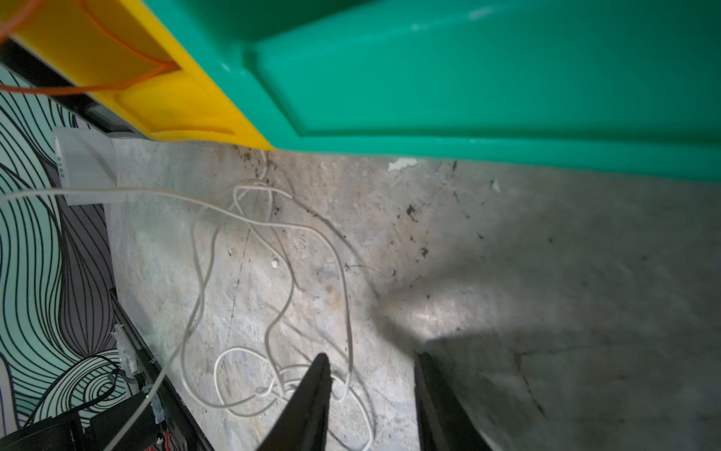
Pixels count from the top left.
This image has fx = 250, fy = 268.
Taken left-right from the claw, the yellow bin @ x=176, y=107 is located 7.4 centimeters to the left.
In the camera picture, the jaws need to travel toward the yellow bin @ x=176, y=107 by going up.
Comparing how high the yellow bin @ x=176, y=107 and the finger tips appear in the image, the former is higher.
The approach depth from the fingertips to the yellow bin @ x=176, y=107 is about 4.6 centimeters.
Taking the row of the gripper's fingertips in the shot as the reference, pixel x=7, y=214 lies above it.
